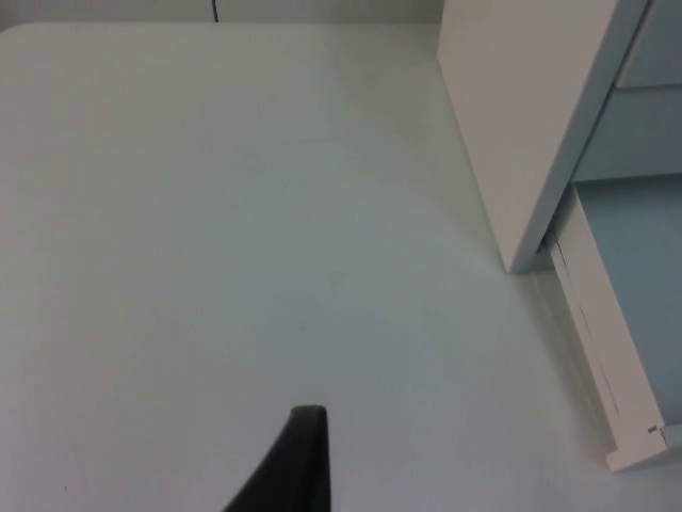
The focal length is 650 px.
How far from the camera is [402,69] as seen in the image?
61.9 centimetres

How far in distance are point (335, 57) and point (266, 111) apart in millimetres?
98

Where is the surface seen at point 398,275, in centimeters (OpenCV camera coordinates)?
(3.9, 0.6, 48.4)

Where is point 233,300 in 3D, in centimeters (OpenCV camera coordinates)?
(-8.0, 2.3, 46.7)

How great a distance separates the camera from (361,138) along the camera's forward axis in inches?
22.27

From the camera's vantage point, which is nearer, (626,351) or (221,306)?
(626,351)

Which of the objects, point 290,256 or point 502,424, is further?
point 290,256

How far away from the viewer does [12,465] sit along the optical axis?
39.5 cm

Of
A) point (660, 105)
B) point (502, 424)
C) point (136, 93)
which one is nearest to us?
point (660, 105)

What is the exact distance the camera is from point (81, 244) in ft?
1.610

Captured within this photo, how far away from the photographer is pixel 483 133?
1.684 ft

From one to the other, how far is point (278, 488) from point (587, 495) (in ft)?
1.182

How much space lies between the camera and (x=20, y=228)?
0.498 metres

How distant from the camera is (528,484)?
0.398m

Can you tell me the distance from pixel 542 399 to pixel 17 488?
12.90 inches

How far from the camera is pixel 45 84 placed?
0.591 m

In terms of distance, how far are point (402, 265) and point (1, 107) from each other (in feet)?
1.238

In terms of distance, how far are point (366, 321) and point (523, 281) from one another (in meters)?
0.123

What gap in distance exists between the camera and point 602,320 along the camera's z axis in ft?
1.346

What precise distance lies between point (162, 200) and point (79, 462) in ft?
0.689

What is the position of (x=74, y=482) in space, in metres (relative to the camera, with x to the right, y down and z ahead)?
(-0.160, 0.127, 0.390)

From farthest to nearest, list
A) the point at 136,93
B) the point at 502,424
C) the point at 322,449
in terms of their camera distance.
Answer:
the point at 136,93, the point at 502,424, the point at 322,449

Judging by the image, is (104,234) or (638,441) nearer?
(638,441)
